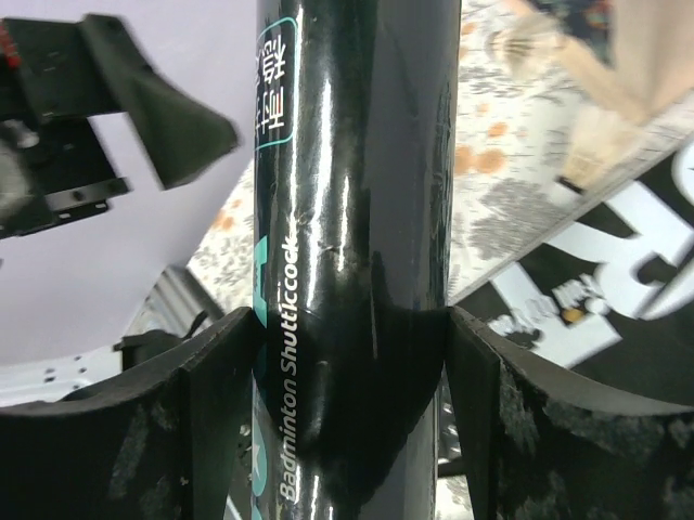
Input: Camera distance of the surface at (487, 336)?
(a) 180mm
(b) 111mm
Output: b
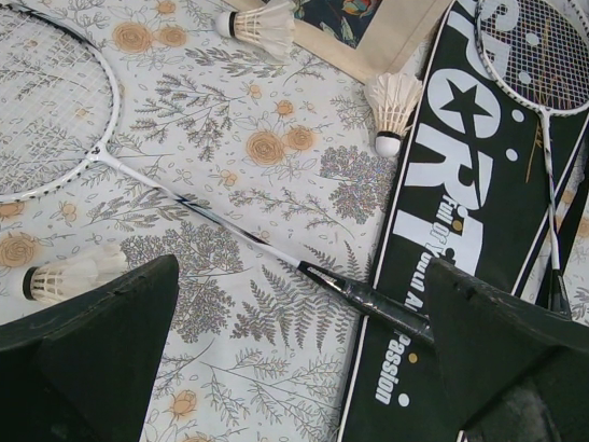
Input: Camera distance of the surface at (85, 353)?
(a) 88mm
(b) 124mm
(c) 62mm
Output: a
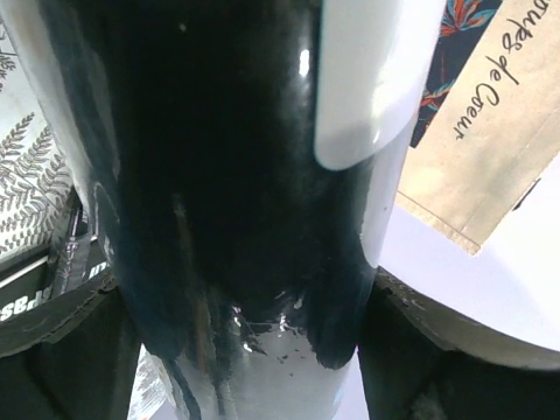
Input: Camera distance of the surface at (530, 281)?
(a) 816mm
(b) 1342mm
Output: a
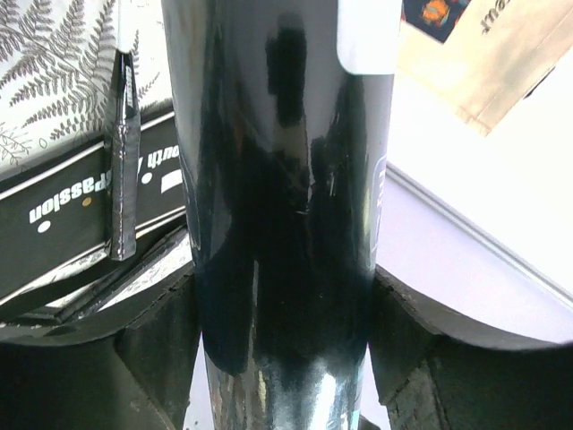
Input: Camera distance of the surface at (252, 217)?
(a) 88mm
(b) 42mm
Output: a
